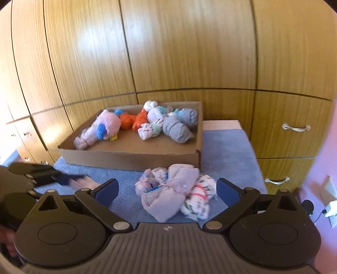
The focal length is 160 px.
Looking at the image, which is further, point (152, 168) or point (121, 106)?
point (121, 106)

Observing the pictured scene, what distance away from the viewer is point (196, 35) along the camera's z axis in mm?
280

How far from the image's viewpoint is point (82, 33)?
1.018 feet

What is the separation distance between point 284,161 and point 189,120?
39.0cm

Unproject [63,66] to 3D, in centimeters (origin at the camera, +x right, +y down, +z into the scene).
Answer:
(-33.7, -25.0, 38.2)

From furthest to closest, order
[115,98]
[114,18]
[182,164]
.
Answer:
[115,98] → [114,18] → [182,164]

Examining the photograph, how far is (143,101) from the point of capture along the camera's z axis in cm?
40.6

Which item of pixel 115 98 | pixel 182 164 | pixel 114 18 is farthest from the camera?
pixel 115 98

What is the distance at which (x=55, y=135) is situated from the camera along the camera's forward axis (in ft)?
1.880

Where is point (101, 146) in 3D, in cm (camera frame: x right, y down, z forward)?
(-15.3, 1.0, 35.1)

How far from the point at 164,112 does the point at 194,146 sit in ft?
0.378

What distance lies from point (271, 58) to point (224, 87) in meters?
0.149

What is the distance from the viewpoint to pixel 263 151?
406mm

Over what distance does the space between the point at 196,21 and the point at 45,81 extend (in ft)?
1.825

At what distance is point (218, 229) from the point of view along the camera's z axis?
0.052 metres

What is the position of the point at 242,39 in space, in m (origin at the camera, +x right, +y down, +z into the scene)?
(0.177, -0.233, 0.255)

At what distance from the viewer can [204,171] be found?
243mm

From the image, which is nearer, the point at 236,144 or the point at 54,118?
the point at 236,144

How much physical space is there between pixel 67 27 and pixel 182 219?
567 mm

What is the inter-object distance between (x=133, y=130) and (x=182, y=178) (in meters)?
0.230

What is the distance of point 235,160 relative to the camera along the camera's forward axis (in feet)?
0.829

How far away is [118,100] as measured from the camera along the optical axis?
0.419 meters

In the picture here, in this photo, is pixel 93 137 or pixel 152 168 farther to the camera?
pixel 93 137
